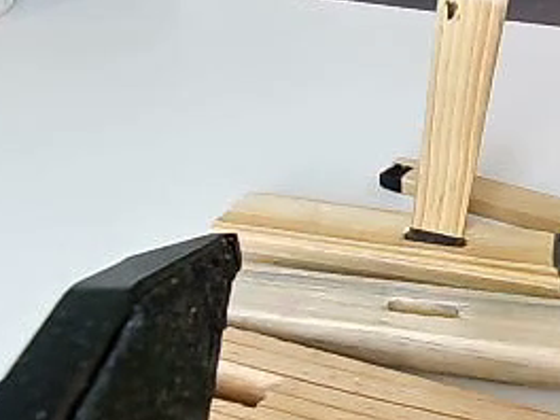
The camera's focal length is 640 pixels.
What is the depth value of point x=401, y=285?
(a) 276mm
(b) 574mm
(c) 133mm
(a) 276mm

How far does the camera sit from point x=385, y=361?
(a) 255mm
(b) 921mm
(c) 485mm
(a) 255mm

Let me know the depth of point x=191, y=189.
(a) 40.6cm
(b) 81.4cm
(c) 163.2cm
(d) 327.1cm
(a) 40.6cm

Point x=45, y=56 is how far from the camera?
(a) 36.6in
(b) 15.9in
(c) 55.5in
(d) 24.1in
(d) 24.1in

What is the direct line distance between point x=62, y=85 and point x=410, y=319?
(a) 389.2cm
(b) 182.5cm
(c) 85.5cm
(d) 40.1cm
(d) 40.1cm

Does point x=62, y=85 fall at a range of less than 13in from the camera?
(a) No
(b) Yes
(a) No

